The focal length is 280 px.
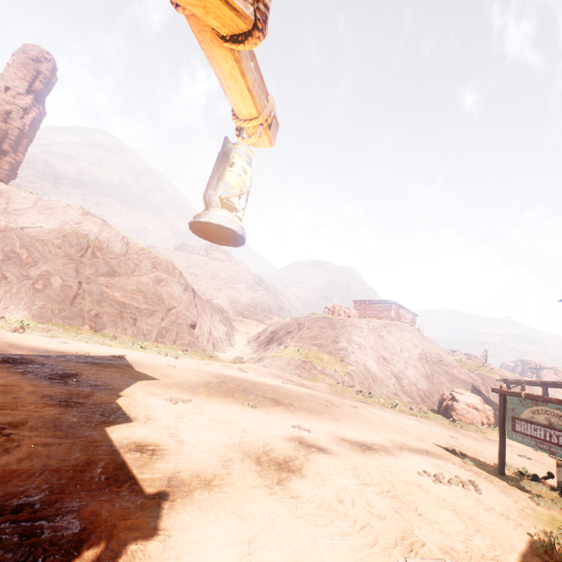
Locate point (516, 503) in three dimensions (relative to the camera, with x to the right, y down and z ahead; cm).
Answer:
(480, 453, 571)

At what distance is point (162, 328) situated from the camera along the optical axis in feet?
84.9

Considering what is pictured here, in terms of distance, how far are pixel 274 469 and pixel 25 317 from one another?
22500 mm

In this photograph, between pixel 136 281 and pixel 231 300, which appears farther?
pixel 231 300

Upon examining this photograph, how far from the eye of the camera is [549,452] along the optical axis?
6613 mm

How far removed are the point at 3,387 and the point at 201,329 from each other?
24.3m

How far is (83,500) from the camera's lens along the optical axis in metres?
3.04

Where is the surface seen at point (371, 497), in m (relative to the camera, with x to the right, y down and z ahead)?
(1.39, 3.31, 4.29)

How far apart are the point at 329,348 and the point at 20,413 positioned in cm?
2667

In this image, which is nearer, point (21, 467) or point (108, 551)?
point (108, 551)

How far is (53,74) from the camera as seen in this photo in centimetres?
5056

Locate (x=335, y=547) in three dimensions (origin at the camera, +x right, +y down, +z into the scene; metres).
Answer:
(0.61, 2.99, 3.16)

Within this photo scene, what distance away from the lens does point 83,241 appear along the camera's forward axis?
28.2 m

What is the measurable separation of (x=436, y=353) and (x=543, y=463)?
2026cm

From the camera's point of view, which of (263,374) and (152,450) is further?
(263,374)

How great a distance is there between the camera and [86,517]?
9.18 ft

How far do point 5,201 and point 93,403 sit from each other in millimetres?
36643

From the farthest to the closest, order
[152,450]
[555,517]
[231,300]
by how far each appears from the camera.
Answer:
1. [231,300]
2. [555,517]
3. [152,450]

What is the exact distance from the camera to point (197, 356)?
80.0 ft

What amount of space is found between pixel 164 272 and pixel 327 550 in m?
30.8

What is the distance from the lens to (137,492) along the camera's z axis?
3.40 m

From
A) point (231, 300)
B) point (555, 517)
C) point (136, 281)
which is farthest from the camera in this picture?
point (231, 300)

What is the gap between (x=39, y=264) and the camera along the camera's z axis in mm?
23234
